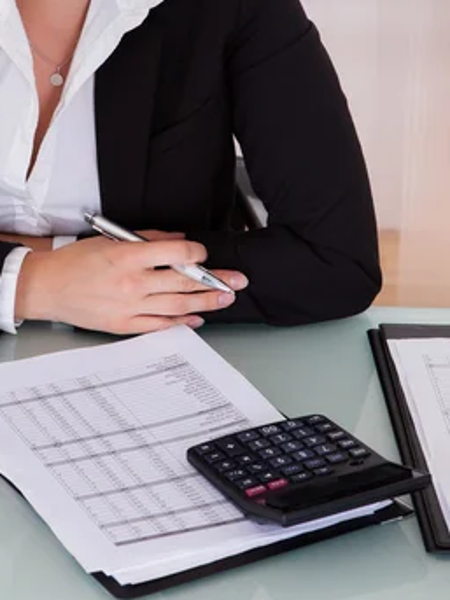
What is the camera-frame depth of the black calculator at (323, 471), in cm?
158.9
